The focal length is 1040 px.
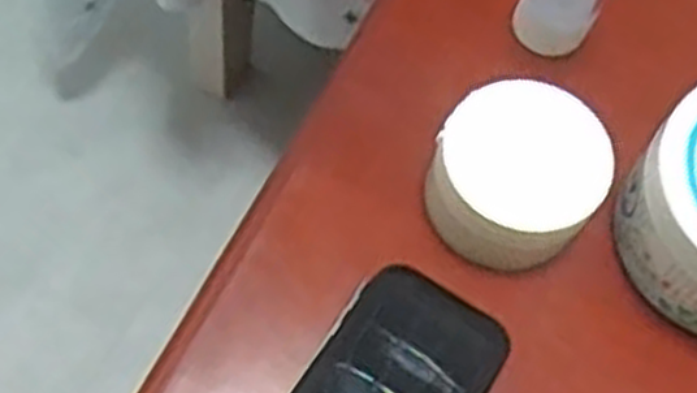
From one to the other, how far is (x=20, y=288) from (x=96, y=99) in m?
0.20

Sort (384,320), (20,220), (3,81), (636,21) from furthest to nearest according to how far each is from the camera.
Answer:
(3,81)
(20,220)
(636,21)
(384,320)

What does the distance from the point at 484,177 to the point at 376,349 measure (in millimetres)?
79

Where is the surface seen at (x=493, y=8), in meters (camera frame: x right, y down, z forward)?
(0.064, -0.084, 0.487)

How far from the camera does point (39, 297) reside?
36.23 inches

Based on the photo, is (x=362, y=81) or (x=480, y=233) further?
(x=362, y=81)

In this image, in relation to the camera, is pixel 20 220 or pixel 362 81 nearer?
pixel 362 81

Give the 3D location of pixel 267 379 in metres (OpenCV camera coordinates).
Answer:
(-0.032, 0.073, 0.412)

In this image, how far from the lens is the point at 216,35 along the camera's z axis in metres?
0.98

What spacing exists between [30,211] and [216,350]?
23.99 inches

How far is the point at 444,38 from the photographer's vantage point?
483mm

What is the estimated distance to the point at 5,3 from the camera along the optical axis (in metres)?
1.08

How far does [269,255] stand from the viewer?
1.402 ft

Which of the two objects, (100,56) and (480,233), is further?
(100,56)

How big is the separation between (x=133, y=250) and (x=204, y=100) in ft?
0.54

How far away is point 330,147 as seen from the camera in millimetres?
454

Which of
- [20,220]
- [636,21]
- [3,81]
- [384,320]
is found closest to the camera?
[384,320]

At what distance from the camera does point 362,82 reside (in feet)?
1.56

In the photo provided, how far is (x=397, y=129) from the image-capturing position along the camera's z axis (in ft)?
1.53

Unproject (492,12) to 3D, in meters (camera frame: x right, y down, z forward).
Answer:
(0.064, -0.082, 0.487)

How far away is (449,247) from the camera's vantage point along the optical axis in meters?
0.44

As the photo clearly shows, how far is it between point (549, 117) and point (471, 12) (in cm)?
8.5
